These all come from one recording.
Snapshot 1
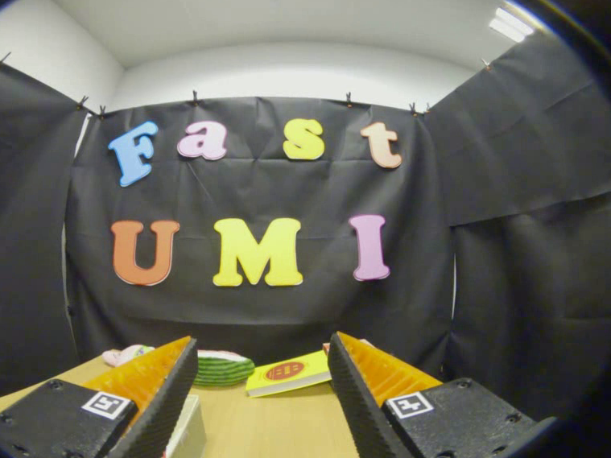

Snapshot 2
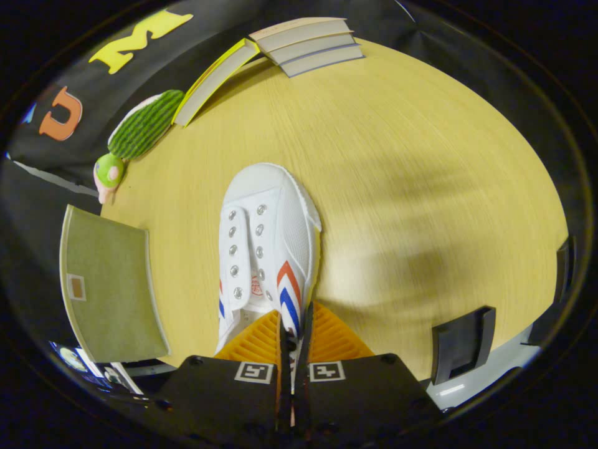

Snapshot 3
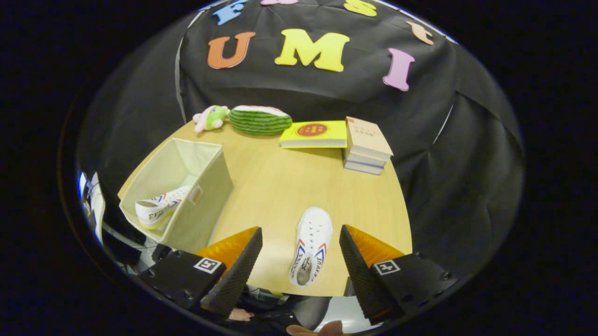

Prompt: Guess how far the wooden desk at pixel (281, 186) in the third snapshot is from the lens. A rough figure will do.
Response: 485 mm

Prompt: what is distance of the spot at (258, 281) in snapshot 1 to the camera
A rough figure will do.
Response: 1065 mm

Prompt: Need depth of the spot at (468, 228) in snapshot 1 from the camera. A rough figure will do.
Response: 1142 mm

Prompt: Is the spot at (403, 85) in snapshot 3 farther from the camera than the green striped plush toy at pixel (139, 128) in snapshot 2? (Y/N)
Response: Y

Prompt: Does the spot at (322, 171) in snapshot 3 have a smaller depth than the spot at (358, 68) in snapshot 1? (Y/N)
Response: Y

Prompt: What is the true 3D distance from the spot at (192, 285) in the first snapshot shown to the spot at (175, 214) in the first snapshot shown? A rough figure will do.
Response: 386 mm

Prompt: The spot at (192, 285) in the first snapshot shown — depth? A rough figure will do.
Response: 1015 mm

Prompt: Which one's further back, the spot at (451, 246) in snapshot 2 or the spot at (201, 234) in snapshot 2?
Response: The spot at (201, 234) in snapshot 2

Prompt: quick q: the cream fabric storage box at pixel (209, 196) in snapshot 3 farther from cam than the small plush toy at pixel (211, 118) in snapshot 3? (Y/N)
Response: N

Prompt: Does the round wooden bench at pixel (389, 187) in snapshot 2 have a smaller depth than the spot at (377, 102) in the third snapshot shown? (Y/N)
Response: Y

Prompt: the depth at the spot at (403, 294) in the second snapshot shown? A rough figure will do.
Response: 147 mm

